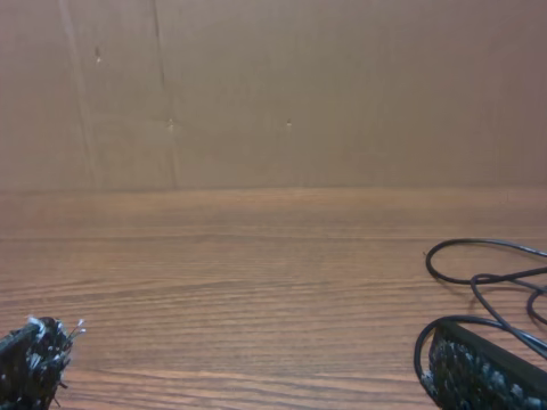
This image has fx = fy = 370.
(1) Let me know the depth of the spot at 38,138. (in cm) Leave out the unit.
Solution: 60.6
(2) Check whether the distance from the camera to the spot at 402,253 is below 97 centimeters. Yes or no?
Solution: Yes.
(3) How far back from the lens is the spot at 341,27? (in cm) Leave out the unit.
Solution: 53.3
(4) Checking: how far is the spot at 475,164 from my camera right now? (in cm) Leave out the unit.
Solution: 62.1
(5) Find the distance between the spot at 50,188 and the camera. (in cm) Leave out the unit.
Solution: 64.4
